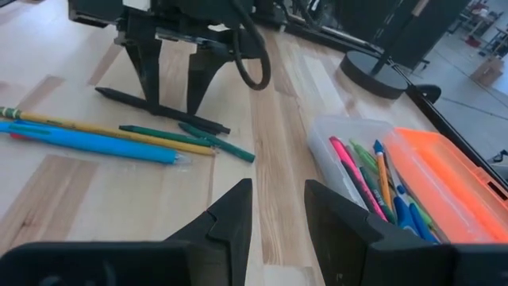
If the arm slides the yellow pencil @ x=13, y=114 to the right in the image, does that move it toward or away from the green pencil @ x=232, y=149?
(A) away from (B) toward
B
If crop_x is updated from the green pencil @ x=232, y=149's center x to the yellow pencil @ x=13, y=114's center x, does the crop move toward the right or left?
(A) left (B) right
A
